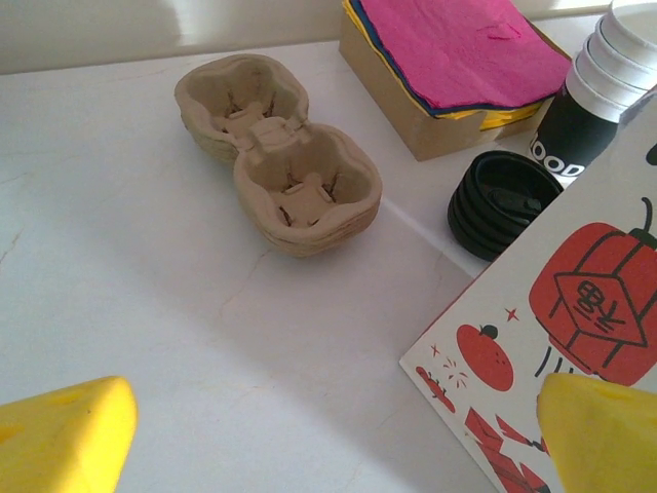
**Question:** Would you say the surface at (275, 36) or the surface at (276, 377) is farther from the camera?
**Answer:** The surface at (275, 36)

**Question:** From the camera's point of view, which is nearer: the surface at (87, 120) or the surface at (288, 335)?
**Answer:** The surface at (288, 335)

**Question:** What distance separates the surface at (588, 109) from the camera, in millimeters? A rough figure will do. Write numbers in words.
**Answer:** Three hundred forty-nine millimetres

